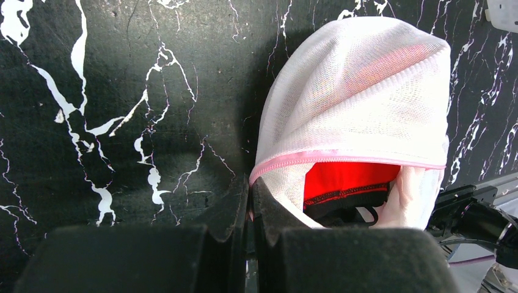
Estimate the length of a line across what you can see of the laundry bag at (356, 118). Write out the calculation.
Actual size ≈ 15.0 cm
Edges: (340, 208), (376, 17)
Apparent size = √((376 − 340)² + (208 − 17)²) = 194 px
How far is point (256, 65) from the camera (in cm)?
19.4
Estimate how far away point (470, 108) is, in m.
0.355
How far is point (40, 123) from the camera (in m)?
0.145
